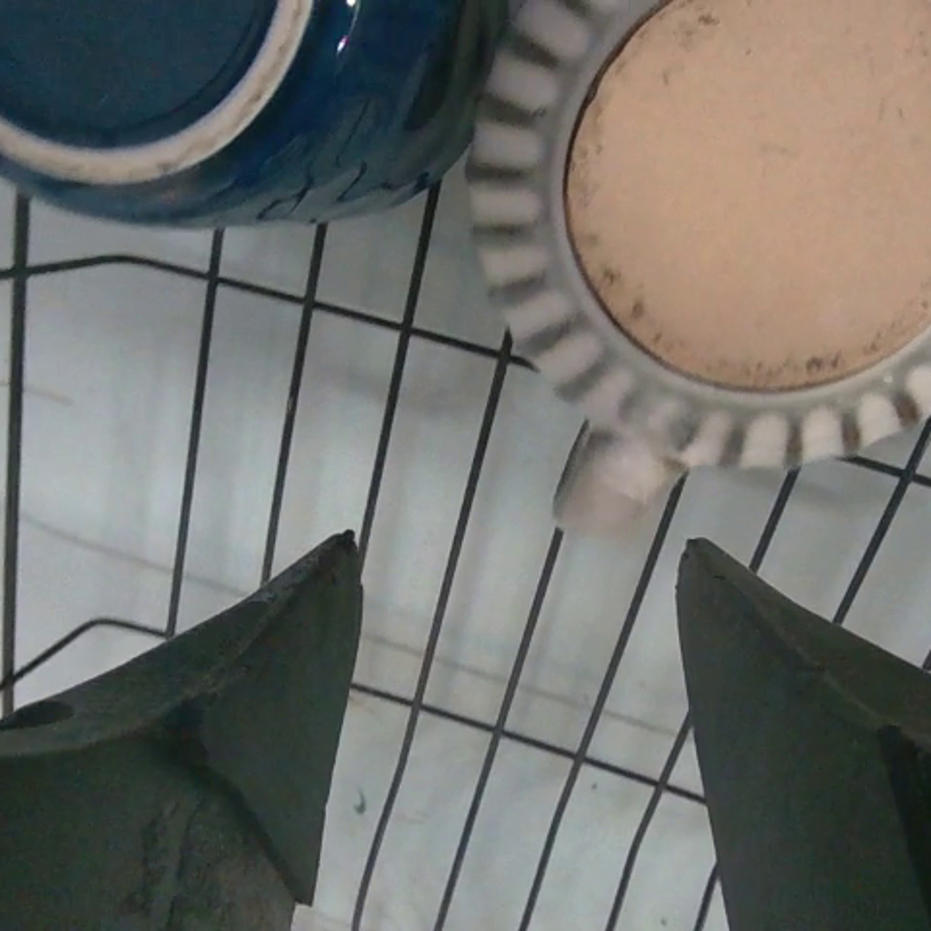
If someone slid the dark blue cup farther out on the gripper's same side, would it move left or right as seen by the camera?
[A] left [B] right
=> A
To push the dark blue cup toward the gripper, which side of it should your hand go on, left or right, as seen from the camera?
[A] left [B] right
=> A
